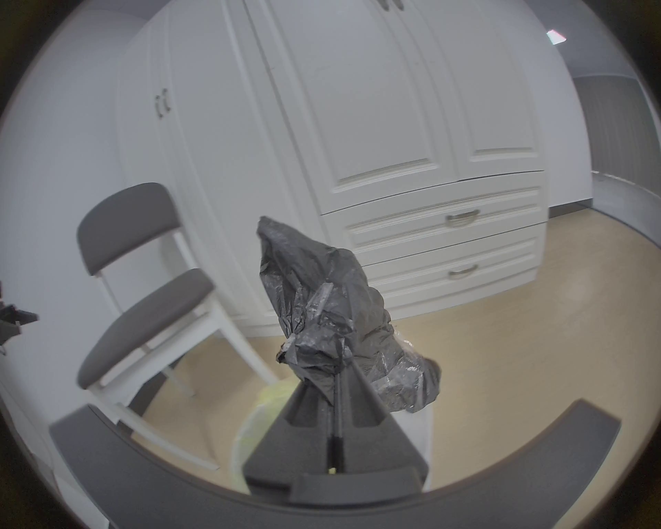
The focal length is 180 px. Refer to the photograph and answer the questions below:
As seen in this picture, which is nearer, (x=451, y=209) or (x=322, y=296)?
(x=322, y=296)

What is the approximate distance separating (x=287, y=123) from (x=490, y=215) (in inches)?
24.95

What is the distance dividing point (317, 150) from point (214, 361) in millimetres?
966

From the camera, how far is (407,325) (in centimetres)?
60.1

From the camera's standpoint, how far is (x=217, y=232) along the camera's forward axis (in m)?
0.547

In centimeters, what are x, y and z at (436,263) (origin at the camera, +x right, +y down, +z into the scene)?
(33.1, -0.3, 50.9)

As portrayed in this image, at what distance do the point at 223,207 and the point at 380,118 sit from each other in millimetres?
518

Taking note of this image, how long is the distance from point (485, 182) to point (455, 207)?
12.5 centimetres

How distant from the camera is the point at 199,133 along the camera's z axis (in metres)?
0.396

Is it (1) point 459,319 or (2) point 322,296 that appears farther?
(1) point 459,319

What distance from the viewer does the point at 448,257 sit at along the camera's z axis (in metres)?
0.494

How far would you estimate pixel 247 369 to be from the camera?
24.44 inches

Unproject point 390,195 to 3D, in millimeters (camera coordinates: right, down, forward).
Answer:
(160, -183, 439)

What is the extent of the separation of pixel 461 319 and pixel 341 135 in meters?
0.686

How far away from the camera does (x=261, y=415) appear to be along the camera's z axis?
23.9 cm

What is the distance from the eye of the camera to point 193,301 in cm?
26.2

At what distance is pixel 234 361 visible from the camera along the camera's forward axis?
0.678 m

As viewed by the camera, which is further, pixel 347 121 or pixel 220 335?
pixel 220 335

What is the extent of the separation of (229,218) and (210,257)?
7.67 inches

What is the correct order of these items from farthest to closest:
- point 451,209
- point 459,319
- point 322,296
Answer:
point 459,319, point 451,209, point 322,296

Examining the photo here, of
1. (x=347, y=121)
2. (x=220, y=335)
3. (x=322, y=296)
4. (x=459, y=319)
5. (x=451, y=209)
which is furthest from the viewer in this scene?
(x=220, y=335)

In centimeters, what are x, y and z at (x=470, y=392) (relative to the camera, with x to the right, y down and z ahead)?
(35.4, 32.3, 31.8)

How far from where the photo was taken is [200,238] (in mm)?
565
